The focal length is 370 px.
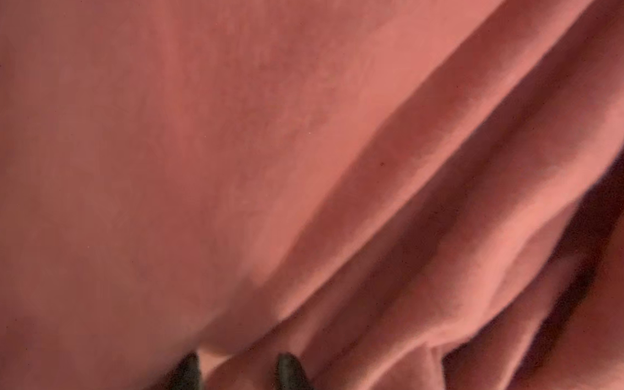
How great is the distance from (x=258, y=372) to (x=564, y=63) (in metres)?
0.105

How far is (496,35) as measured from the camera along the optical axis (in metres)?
0.085

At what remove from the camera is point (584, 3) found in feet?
0.288

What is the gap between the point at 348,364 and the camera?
0.117 metres

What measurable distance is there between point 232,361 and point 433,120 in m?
0.076

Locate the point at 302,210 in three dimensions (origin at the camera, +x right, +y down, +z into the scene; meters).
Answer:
(-0.003, 0.003, 0.092)

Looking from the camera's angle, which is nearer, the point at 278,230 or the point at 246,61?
the point at 246,61

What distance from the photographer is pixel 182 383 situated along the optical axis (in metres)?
0.081

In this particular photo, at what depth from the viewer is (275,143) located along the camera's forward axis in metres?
0.077

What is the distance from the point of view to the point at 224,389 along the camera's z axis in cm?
10.0

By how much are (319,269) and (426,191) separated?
0.111ft

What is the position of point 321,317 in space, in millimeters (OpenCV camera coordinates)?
(2, 32, 110)

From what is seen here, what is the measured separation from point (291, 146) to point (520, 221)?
66mm

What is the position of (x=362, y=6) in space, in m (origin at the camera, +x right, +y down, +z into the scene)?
(0.009, -0.033, 0.069)

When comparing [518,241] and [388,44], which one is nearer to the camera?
[388,44]

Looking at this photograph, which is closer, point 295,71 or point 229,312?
point 295,71

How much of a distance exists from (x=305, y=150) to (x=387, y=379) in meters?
0.079

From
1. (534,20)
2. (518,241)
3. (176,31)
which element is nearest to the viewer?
(176,31)

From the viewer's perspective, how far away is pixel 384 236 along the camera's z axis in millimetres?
107

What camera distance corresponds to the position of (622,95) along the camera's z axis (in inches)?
3.76

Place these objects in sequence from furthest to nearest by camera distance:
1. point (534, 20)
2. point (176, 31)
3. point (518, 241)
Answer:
point (518, 241)
point (534, 20)
point (176, 31)

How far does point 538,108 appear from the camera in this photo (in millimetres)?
100
